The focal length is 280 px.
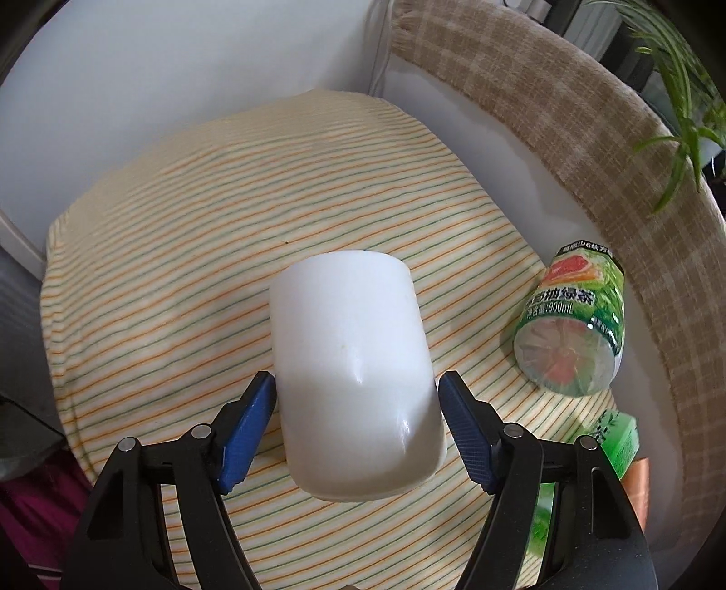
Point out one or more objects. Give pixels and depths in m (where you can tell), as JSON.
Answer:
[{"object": "plain white cup", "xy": [354, 371], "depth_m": 0.096}, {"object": "green packet", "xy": [622, 440]}, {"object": "green tea bottle", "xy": [576, 327], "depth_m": 0.125}, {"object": "striped cloth", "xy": [181, 253], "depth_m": 0.179}]

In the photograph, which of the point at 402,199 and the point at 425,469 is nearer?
the point at 425,469

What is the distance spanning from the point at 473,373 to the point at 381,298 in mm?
114

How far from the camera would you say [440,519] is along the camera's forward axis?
0.137m

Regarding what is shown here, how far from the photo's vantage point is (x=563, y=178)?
200 millimetres

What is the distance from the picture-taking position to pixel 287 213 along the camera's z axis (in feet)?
0.676

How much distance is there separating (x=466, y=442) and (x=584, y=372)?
0.407ft

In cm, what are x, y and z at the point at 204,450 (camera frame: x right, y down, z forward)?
(-4.4, 4.3, 6.4)

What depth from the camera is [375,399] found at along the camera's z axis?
0.307 feet

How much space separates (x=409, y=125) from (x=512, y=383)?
0.976 feet

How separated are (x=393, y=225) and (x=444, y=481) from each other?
19.3 centimetres

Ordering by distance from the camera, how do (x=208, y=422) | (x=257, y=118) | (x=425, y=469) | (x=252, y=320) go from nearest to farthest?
1. (x=425, y=469)
2. (x=208, y=422)
3. (x=252, y=320)
4. (x=257, y=118)

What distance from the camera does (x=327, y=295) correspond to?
4.20 inches

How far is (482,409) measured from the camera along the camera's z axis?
83 millimetres

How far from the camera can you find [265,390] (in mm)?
103

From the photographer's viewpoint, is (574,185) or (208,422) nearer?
(208,422)

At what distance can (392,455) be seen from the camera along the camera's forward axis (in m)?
0.087

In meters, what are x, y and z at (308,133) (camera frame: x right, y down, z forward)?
(-0.051, -0.175, 0.250)
